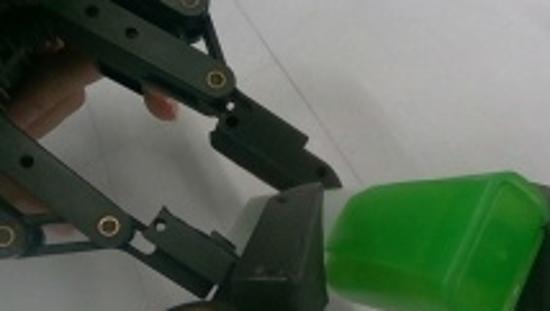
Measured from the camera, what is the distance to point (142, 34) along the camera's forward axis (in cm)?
15.0

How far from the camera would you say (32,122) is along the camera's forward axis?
195mm

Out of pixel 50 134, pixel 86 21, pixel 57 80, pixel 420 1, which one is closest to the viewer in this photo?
pixel 86 21

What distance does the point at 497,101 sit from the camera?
0.704 feet

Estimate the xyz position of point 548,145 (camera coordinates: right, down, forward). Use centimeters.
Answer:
(10.1, -0.4, 19.4)

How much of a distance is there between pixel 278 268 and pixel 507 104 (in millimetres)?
169

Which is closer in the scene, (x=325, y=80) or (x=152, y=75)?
(x=152, y=75)

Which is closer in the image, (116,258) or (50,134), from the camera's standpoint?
(116,258)

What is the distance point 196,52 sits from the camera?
0.15 metres

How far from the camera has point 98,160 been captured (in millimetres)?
276

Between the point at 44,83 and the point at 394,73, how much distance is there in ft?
0.45

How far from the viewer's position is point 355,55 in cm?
26.1

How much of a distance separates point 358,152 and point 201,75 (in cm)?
9.1

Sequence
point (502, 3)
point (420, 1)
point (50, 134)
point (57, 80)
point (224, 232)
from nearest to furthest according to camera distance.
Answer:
point (57, 80)
point (224, 232)
point (502, 3)
point (420, 1)
point (50, 134)

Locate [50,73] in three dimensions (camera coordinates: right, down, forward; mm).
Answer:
(-69, -25, 190)

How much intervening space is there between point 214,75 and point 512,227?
3.72 inches

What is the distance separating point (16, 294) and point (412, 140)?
17.1cm

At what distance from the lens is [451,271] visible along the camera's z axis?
3.09 inches

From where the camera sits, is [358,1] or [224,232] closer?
[224,232]

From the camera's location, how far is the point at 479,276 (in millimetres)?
78

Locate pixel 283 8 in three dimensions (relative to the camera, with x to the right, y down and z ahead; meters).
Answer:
(0.006, -0.076, 0.301)

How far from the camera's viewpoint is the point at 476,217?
3.13 inches

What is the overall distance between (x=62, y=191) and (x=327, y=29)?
17.3 centimetres
